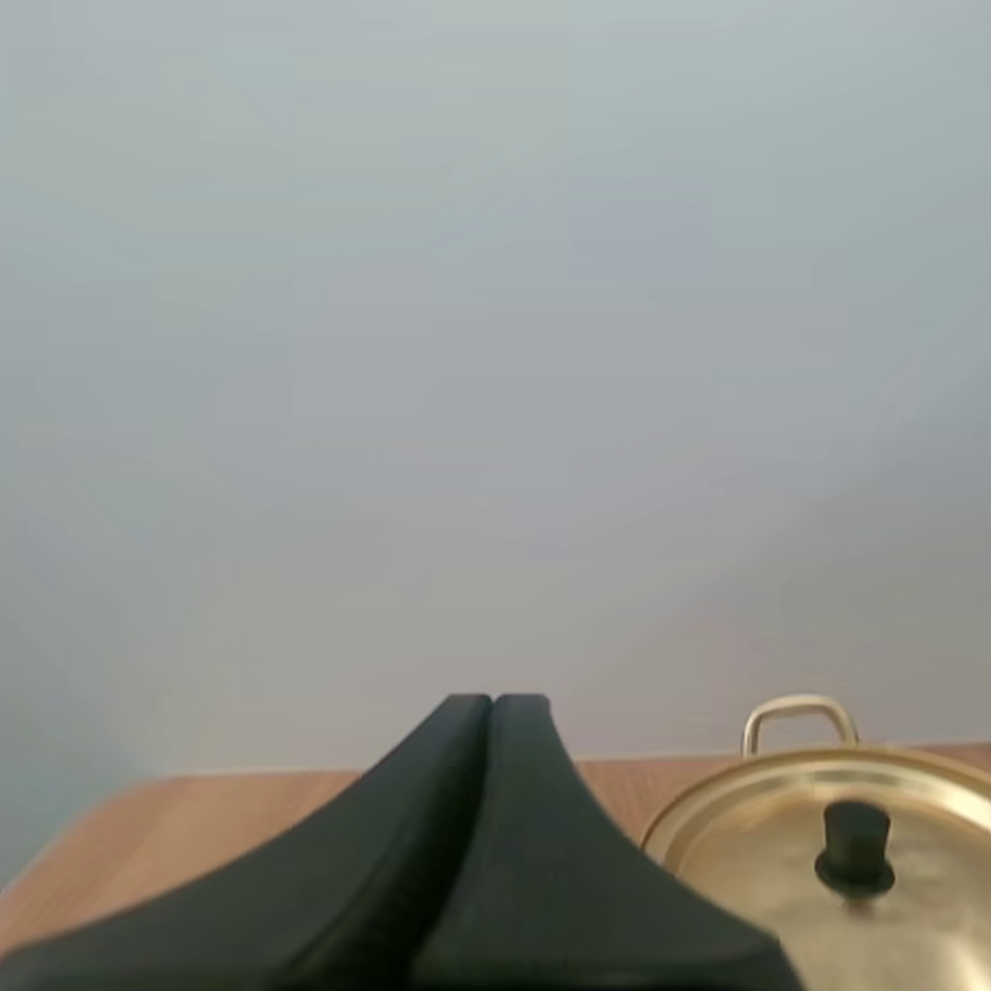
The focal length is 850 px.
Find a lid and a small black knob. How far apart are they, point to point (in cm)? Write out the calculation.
Lid: pixel (935, 909), depth: about 28.5 cm
Small black knob: pixel (854, 865), depth: about 29.3 cm
Offset in the image plane: about 2.8 cm
Depth offset = 29.3 - 28.5 = 0.8 cm
Total distance = sqrt(offset in the image plane^2 + depth offset^2) = sqrt(2.8^2 + 0.8^2) = 2.9 cm
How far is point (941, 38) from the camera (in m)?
0.394
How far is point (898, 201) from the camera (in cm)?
41.8
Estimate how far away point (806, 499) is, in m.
0.470
